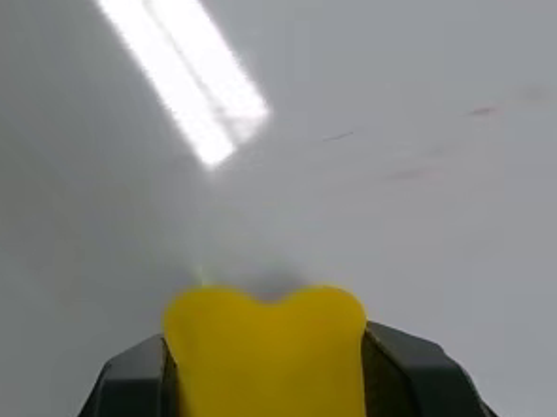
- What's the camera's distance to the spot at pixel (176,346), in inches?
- It's roughly 3.6 in from the lens.
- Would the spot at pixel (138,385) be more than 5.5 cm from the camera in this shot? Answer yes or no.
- yes
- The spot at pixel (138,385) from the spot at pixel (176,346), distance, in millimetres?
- I'd say 11 mm.
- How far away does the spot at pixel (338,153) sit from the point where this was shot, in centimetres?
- Maybe 12.5 cm.
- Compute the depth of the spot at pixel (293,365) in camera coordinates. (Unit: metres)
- It's 0.089 m away.
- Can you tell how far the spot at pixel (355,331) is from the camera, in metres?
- 0.095 m from the camera.
